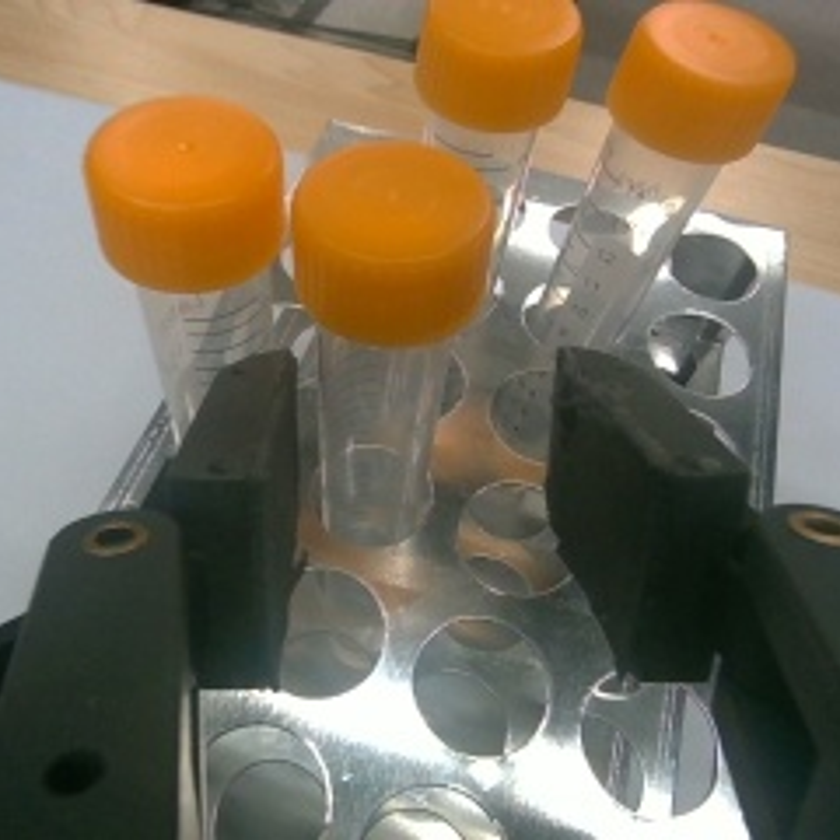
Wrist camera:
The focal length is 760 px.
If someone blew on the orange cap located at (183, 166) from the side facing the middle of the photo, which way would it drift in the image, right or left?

left

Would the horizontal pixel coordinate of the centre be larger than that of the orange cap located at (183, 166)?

yes

